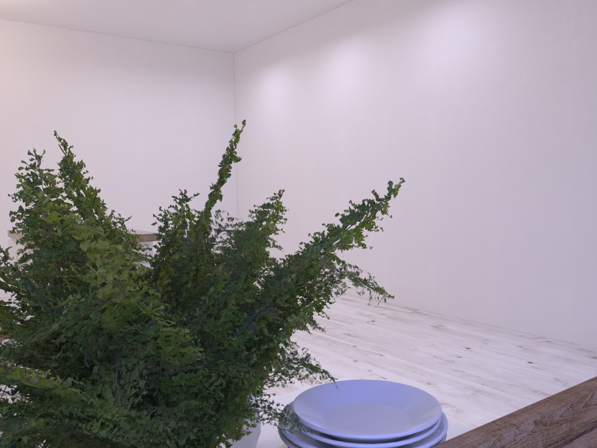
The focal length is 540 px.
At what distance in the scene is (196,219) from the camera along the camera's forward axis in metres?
7.08

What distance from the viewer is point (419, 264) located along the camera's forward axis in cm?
481

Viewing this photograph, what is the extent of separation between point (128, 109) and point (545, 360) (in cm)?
524

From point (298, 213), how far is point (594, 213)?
11.0ft

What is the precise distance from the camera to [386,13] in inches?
196

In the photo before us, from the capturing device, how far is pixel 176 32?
6.33 metres

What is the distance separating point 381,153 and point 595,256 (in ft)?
7.00

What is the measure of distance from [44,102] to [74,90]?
362 mm

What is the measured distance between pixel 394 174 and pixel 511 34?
154 centimetres

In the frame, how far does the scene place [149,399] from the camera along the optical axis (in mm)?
474

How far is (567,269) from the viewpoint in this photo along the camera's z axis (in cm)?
372

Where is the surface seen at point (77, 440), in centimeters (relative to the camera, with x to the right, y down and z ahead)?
(-18, 17, 43)

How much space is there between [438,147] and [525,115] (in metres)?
0.81

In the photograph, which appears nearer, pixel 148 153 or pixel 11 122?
pixel 11 122

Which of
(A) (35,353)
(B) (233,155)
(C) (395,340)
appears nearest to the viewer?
(A) (35,353)

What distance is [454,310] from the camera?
14.8 feet

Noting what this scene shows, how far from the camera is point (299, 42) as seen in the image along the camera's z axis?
6.09 metres

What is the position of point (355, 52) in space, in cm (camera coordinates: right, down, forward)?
(56, -168, 535)

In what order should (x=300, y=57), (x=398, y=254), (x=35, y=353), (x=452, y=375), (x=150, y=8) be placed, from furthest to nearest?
1. (x=300, y=57)
2. (x=150, y=8)
3. (x=398, y=254)
4. (x=452, y=375)
5. (x=35, y=353)

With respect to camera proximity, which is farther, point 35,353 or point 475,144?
point 475,144

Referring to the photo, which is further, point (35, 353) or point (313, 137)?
point (313, 137)

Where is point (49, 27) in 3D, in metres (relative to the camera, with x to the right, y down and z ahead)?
(-2.73, -2.15, 5.97)

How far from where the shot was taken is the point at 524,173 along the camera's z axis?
395 cm
